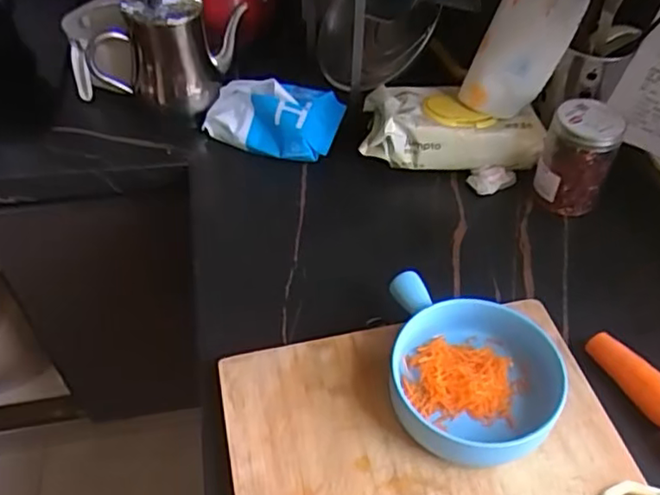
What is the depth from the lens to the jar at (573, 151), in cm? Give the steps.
Edge pixels: (598, 101), (554, 212)
Actual span parallel to the image plane ≈ 14.7 cm
Span in pixels = √((598 − 554)² + (212 − 101)²) = 119 px
Focal length ≈ 610 px
Depth = focal length × actual span ÷ span in pixels = 610 × 14.7 ÷ 119 = 75.4 cm
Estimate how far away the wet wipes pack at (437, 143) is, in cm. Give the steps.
Edge pixels: (368, 129), (545, 129)
Actual span parallel to the image plane ≈ 23.4 cm
Span in pixels = 545 − 368 = 177 px
Depth = focal length × actual span ÷ span in pixels = 610 × 23.4 ÷ 177 = 80.6 cm
